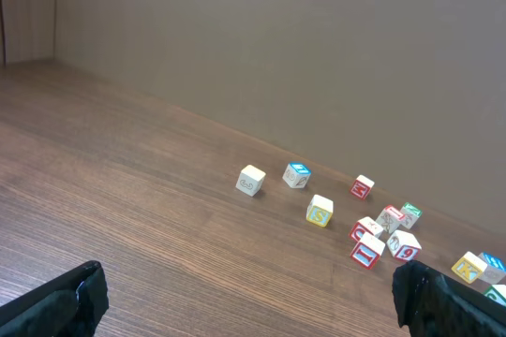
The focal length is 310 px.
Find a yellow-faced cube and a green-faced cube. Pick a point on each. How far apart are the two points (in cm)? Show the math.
Yellow-faced cube: pixel (320, 210), depth ≈ 43.2 cm
Green-faced cube: pixel (499, 293), depth ≈ 39.6 cm
Offset in the image plane ≈ 25.2 cm
Depth offset = 43.2 - 39.6 = 3.6 cm
Total distance = √(offset in the image plane² + depth offset²) = √(25.2² + 3.6²) = 25.5 cm
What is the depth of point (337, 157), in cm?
61.7
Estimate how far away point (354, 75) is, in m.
0.537
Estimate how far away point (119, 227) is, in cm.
32.0
